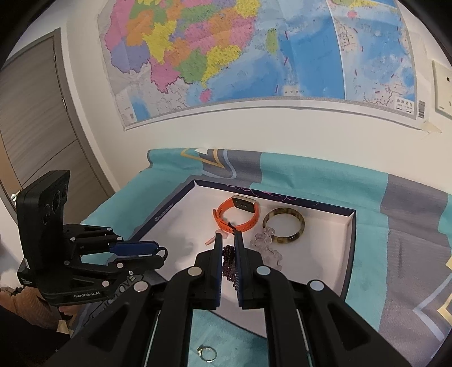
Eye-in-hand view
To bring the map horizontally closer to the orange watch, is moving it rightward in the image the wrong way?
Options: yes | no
no
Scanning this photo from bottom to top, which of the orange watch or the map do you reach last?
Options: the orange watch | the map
the map
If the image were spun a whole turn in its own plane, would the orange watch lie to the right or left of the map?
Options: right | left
right
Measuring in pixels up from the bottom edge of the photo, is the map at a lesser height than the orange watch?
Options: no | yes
no
